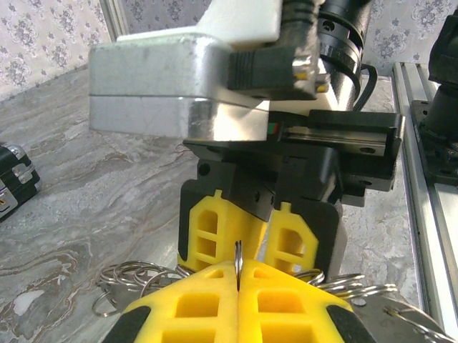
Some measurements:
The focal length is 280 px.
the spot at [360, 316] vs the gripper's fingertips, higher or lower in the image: lower
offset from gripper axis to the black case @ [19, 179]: 23.2cm left and 6.3cm down
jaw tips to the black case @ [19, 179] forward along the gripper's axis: 19.4cm
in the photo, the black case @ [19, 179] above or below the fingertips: above
